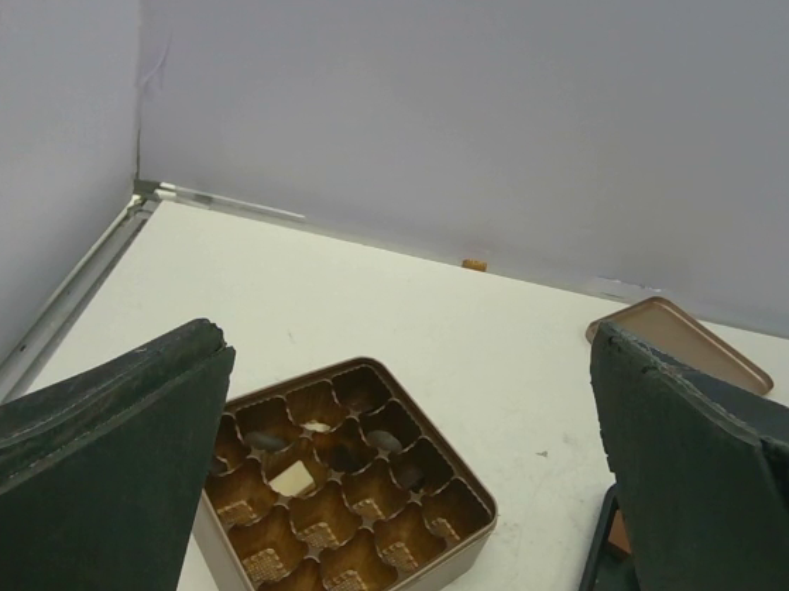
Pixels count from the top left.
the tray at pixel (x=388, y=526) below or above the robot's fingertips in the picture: Below.
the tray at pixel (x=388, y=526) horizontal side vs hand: Left.
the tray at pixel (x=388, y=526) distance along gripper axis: 4.8 cm.
